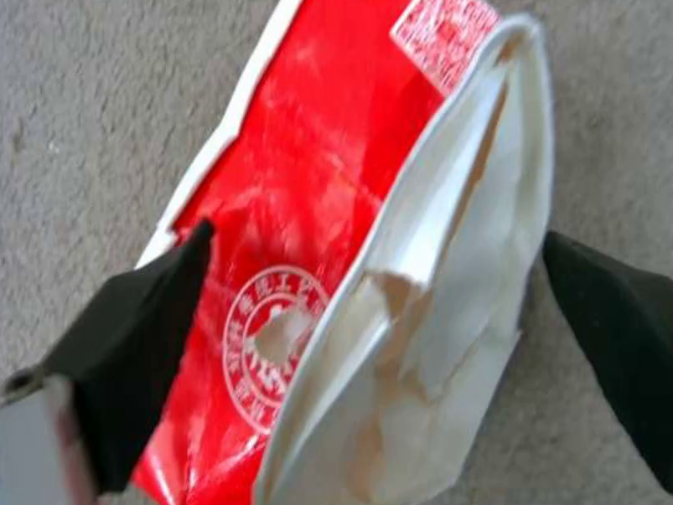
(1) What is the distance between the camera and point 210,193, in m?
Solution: 0.130
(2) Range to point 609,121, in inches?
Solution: 5.3
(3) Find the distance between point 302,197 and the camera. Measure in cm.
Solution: 12.4
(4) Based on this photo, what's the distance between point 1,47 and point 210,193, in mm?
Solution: 119
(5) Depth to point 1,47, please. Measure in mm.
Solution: 172
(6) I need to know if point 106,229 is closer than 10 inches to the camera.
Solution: Yes.
